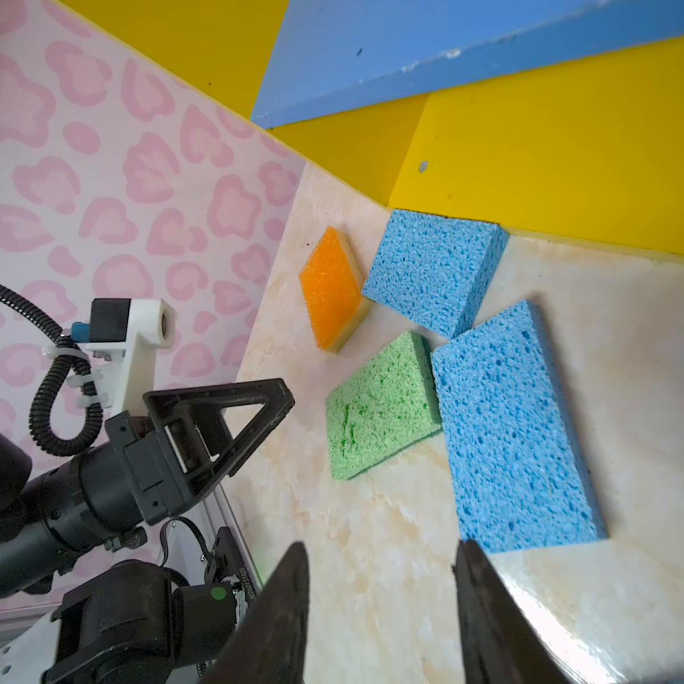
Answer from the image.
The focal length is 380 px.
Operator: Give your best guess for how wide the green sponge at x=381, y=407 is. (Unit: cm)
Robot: 7.2 cm
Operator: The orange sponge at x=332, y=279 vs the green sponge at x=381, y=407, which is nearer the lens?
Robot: the green sponge
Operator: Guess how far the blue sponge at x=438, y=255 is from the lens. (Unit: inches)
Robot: 11.1 in
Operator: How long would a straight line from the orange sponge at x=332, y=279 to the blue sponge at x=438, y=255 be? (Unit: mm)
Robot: 140 mm
